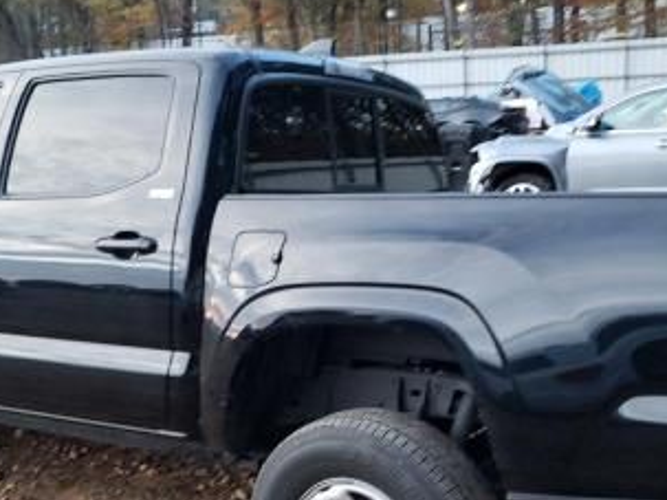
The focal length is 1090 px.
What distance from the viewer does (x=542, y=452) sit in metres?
2.87

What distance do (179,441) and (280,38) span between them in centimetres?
4222

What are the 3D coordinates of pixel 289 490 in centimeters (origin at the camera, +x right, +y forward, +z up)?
(-13, 313, -70)

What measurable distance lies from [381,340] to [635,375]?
2.99ft

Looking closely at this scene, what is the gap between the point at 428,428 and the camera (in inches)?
120

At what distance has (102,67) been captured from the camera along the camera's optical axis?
12.9 ft

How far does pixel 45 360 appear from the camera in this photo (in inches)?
149

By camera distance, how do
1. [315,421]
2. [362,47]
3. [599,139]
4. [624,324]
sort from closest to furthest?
[624,324] < [315,421] < [599,139] < [362,47]

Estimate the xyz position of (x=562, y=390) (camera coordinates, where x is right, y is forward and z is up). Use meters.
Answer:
(0.59, 2.81, -0.36)

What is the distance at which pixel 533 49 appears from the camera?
28208mm

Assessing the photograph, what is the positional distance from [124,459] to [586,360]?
2764mm

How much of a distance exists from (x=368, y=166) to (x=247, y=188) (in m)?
0.88

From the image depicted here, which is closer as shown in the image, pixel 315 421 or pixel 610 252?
pixel 610 252

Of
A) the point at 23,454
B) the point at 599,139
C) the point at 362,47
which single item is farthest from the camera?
the point at 362,47

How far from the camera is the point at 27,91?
4.09 meters

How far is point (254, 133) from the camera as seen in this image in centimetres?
370

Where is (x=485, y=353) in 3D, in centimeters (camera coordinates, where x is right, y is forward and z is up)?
(40, 290, -27)

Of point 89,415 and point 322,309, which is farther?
point 89,415

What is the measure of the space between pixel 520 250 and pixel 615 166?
25.7 feet

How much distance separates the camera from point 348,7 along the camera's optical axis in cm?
4401

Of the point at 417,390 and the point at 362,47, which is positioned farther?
the point at 362,47

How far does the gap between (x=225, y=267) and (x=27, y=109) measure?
4.01 feet

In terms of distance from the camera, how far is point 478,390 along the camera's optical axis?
2.94m
